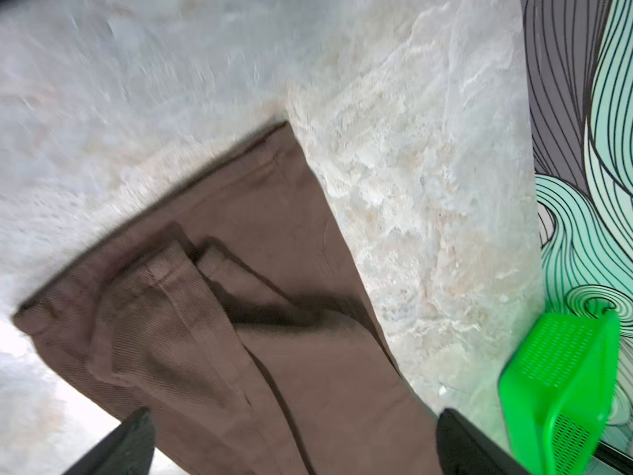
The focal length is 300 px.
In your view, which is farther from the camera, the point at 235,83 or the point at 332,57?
the point at 332,57

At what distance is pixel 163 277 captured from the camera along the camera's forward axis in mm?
190

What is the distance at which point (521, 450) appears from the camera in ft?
2.046

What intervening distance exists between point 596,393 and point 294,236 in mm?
818

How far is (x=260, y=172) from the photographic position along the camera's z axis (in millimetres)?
231

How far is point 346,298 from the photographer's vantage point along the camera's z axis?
30.9 cm

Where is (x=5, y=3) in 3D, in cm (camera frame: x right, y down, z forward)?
(-15.4, -10.8, 14.2)

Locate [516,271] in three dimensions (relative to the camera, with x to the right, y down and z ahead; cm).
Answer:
(33.7, 5.7, 53.0)

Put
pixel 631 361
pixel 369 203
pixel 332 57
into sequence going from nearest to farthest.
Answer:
1. pixel 332 57
2. pixel 369 203
3. pixel 631 361

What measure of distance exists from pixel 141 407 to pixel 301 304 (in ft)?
0.479

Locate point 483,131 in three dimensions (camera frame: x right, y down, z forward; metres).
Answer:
(0.208, -0.123, 0.398)

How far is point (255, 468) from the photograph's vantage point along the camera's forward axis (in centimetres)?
25.8

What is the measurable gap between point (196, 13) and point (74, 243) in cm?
15.5

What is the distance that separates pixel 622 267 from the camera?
1.738ft

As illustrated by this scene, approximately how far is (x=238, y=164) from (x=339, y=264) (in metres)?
0.134

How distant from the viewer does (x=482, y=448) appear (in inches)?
2.99

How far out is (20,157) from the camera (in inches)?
5.96

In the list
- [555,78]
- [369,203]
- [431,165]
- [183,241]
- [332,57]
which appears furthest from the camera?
[555,78]

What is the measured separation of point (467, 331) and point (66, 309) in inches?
19.75

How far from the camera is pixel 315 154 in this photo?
0.260 meters

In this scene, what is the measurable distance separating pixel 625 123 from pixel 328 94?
42.0 cm

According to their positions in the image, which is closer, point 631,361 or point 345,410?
point 345,410

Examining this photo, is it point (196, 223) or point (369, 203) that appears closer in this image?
point (196, 223)
